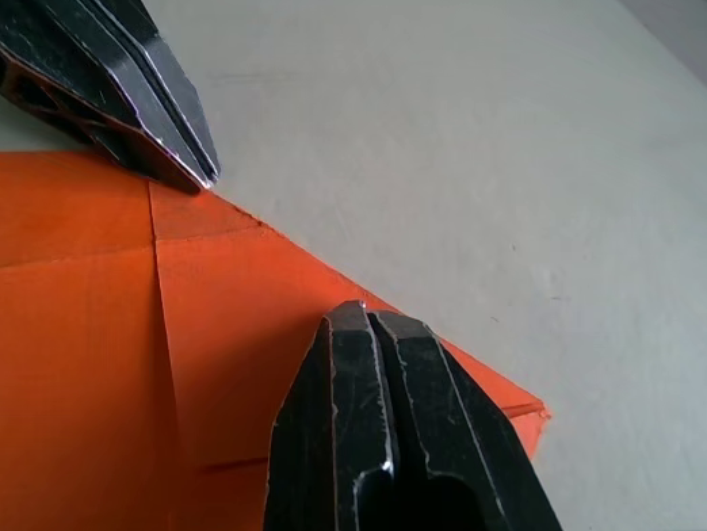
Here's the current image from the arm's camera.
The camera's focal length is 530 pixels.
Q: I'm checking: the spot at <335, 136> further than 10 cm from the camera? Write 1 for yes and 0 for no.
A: 1
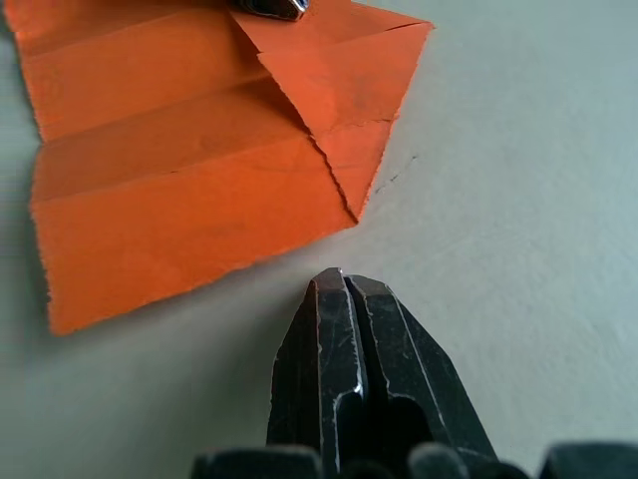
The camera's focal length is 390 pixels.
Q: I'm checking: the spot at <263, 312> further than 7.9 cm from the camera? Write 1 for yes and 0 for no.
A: 1
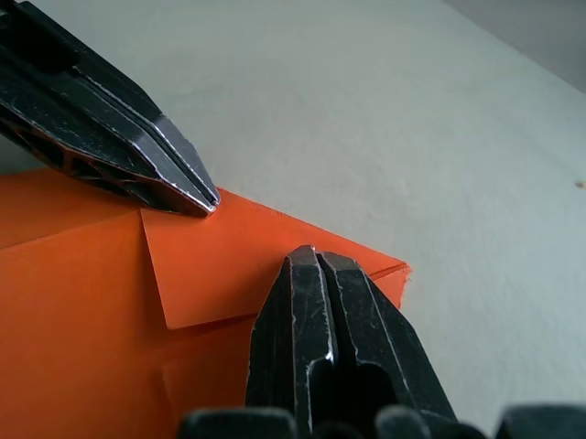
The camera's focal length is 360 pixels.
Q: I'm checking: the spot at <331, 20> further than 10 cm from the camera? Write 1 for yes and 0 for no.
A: 1
